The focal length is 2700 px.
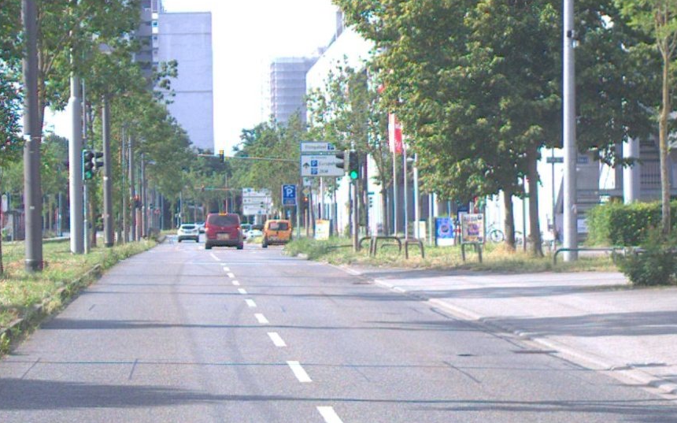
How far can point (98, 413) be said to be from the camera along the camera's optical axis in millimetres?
19605

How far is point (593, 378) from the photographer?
24909 millimetres

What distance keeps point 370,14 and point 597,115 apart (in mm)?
6537

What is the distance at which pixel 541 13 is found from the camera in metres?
64.9

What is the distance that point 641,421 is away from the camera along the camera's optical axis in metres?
19.8

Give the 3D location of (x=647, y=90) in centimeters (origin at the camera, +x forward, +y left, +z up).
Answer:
(6503, -738, 287)

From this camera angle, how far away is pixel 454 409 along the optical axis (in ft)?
66.7

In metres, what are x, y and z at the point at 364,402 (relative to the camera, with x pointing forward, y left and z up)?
(21.08, -0.21, -1.48)

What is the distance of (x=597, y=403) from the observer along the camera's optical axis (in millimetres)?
21455

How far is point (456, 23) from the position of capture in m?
65.7

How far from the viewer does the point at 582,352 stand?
29098 millimetres

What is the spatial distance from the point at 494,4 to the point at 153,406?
45.6 m

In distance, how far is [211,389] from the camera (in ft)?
73.3

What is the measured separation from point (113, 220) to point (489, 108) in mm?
16277

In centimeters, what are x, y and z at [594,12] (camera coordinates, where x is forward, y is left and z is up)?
(6276, -590, 455)
